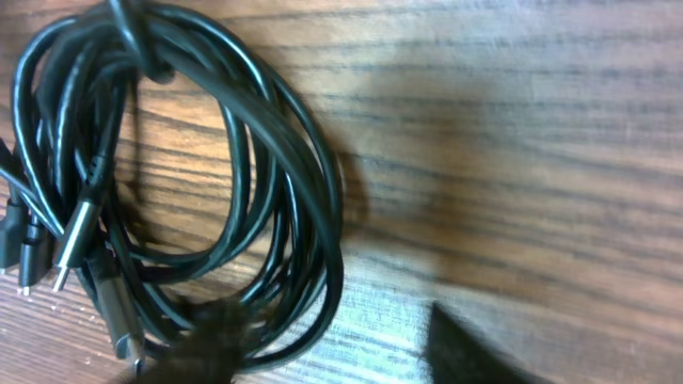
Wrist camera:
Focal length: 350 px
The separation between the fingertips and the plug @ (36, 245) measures 131 millimeters.
